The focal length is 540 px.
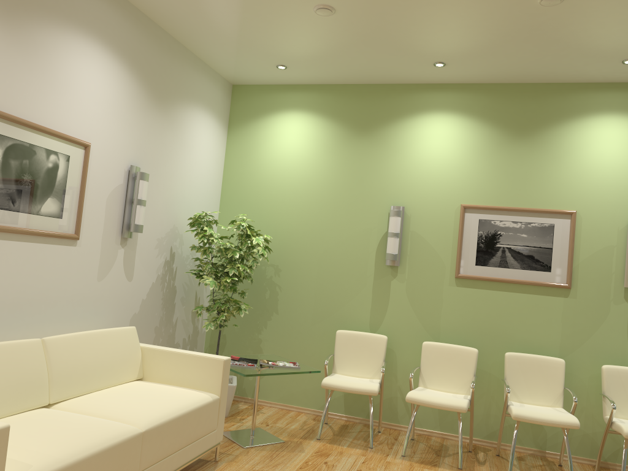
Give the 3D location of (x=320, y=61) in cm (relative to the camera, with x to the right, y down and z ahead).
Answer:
(6, -161, 504)

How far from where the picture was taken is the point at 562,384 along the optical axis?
4.59 m

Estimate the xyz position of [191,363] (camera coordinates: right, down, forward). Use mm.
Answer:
(-886, 930, 3937)

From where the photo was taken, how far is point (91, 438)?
267cm

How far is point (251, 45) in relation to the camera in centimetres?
481

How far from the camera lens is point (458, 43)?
436 centimetres

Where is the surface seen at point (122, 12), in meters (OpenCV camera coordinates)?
(-1.45, -1.69, 4.12)

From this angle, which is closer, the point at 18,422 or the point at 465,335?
the point at 18,422

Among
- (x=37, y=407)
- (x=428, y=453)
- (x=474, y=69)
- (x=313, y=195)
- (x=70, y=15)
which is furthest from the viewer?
(x=313, y=195)

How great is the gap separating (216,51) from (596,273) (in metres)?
3.95

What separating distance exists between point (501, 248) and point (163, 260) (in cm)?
310

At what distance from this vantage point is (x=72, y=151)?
3.74 m

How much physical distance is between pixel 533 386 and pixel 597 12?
9.71 ft

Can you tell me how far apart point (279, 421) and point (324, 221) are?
1974 mm

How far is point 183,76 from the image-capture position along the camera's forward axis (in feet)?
16.4

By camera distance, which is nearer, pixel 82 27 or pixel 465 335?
pixel 82 27

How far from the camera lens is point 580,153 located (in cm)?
488

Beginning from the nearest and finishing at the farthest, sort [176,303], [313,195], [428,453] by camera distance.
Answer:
[428,453] < [176,303] < [313,195]

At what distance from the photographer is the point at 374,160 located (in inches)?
214

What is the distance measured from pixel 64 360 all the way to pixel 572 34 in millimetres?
4161

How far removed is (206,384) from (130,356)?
586 mm

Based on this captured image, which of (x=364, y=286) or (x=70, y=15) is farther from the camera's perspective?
(x=364, y=286)

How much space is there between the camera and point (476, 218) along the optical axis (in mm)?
5094
